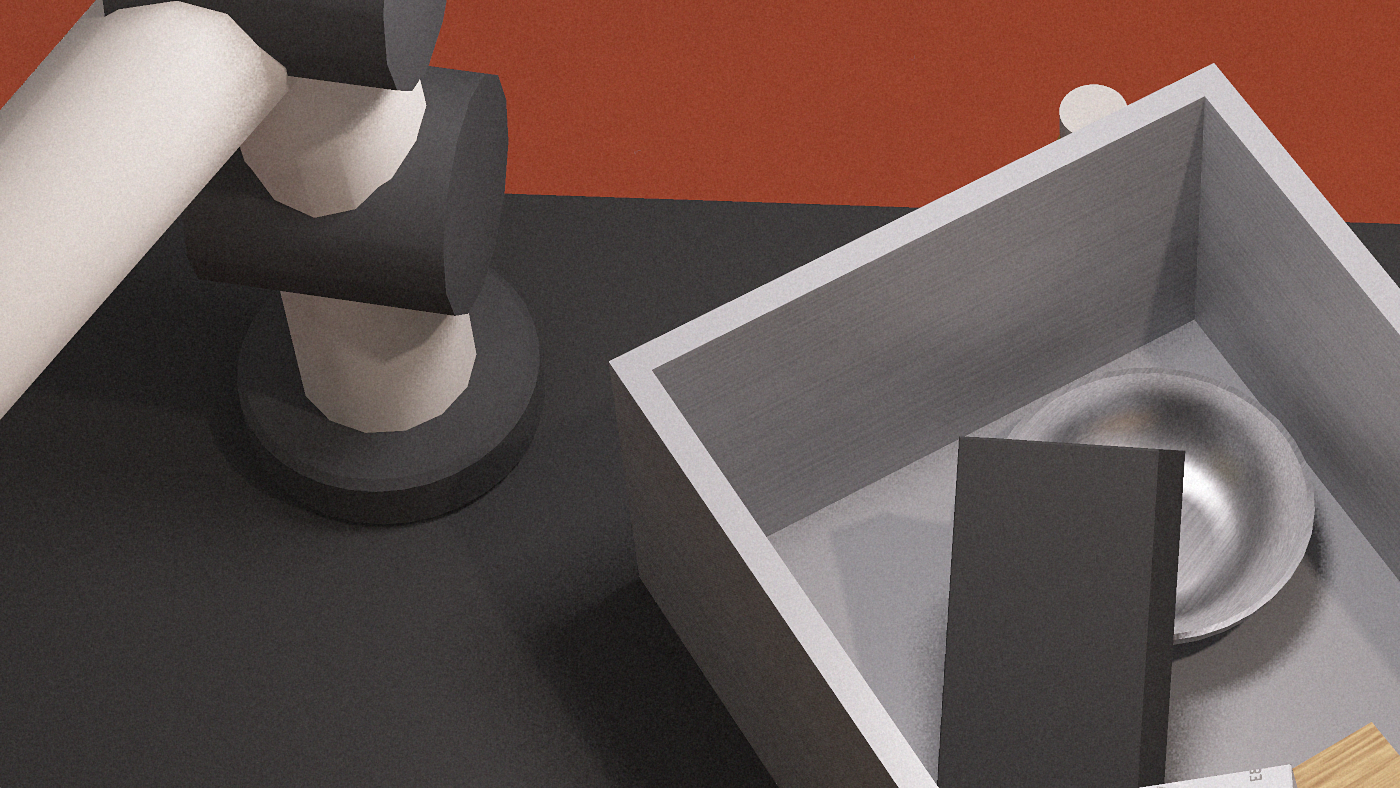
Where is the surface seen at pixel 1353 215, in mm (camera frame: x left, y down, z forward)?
(-424, -116, 2884)

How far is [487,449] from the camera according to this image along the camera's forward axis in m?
2.009

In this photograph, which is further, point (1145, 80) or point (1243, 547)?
point (1145, 80)

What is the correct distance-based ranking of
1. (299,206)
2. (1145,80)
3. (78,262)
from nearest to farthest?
(78,262) < (299,206) < (1145,80)

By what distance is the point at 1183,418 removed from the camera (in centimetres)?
200.5

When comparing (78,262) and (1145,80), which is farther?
(1145,80)

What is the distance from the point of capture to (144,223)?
176.0cm

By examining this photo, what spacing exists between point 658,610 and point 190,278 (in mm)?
296

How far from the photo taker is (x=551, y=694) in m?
1.971

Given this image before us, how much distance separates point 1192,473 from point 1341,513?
0.069 m

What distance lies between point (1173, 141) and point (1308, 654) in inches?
9.18

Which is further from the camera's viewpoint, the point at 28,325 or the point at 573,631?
the point at 573,631

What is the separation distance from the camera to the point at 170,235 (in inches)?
83.82

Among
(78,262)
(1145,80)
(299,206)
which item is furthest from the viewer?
(1145,80)

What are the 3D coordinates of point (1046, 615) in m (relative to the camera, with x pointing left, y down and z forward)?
(-0.145, 0.093, 1.860)

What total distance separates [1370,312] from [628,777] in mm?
380

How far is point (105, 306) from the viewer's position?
2108 millimetres

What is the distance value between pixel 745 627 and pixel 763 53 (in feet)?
3.879

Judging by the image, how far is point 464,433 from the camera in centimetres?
201.1

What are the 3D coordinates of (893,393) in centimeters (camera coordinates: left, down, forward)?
(-8.6, 0.0, 197.2)

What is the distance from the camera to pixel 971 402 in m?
2.012

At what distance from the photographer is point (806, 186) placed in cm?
292.6

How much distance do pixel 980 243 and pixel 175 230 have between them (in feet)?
1.408
